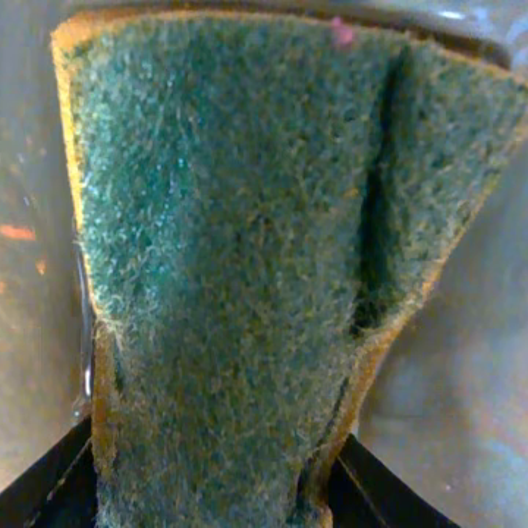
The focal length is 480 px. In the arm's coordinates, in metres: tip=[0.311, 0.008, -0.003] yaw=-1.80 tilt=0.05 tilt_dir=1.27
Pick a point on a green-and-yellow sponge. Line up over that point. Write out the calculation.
Green-and-yellow sponge: at (288, 151)
Where the gripper would land: (206, 436)
Gap right in the picture ≈ 0.011 m
Gap up in the picture ≈ 0.060 m
Picture right, in the arm's axes = (cos(yaw), sin(yaw)) = (cos(-1.80), sin(-1.80)) = (-0.227, -0.974)
Picture up, in the arm's axes = (-sin(yaw), cos(yaw)) = (0.974, -0.227)
Move = gap right * picture right + gap up * picture up = 0.011 * (-0.227, -0.974) + 0.060 * (0.974, -0.227) = (0.056, -0.024) m
Goal = tip + move = (0.311, 0.008) + (0.056, -0.024) = (0.367, -0.016) m
Distance to move = sqrt(0.056^2 + (-0.024)^2) = 0.061 m
Lined up before the move (within 0.02 m)? 0.061 >= 0.02, so no
